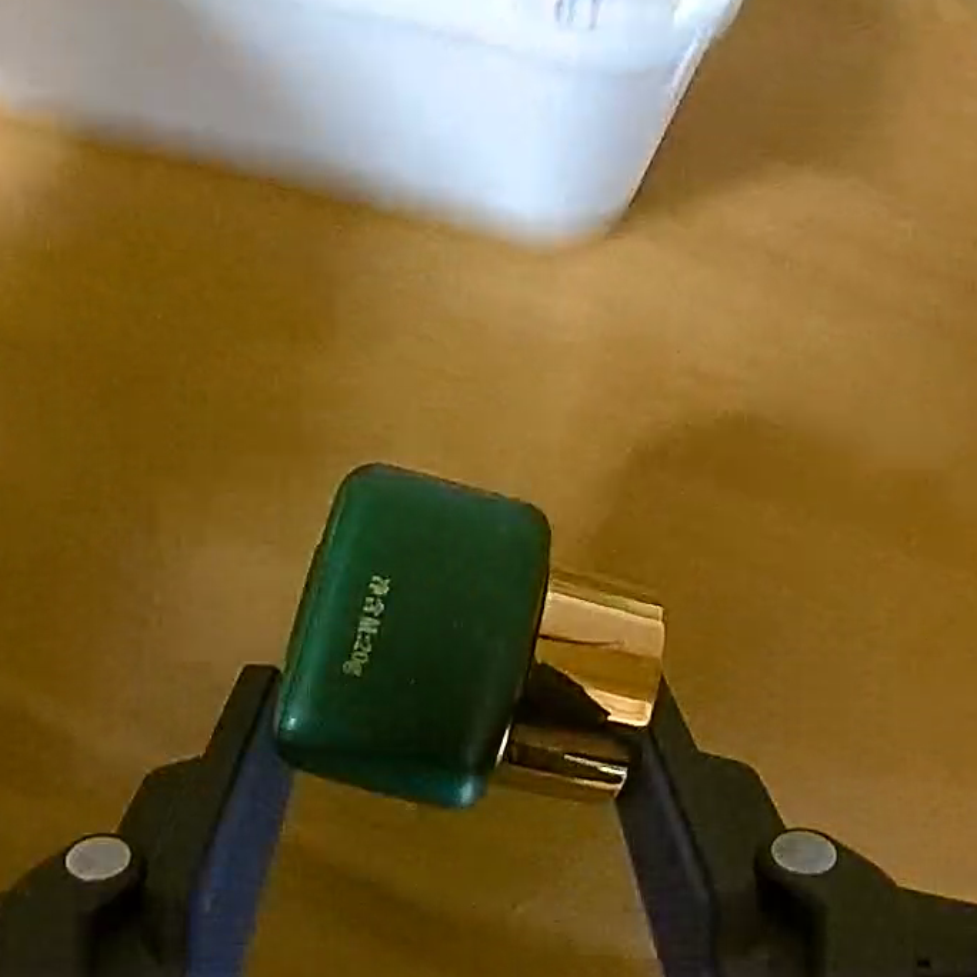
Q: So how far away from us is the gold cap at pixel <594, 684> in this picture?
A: 99 millimeters
